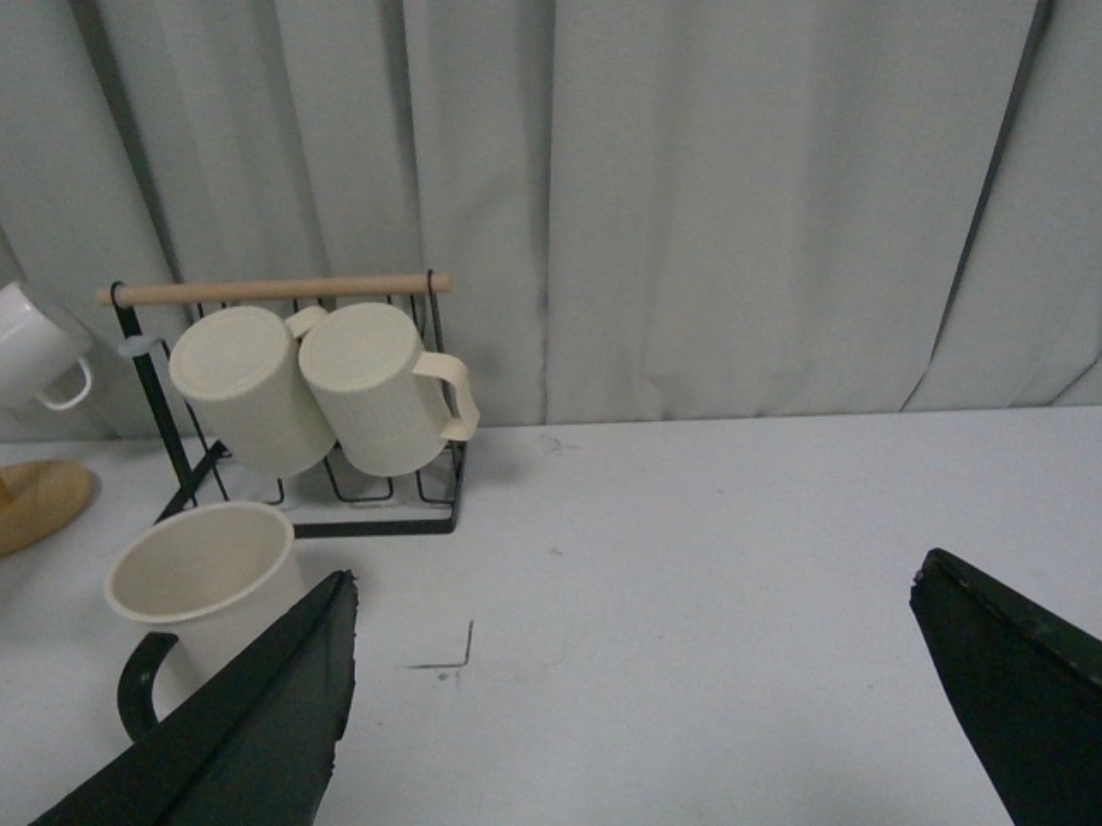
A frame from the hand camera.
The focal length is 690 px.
Please tell me how long the cup @ <369, 370> is. (Unit: cm) Return JSON. Answer: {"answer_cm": 11.7}
How wide is the cup @ <369, 370>, so I know how far to open the claw? (Unit: cm) Return JSON. Answer: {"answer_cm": 8.1}
How far away does the cup @ <369, 370> sit from the point where this was shot? (Unit: cm) Return JSON. Answer: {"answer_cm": 41.2}
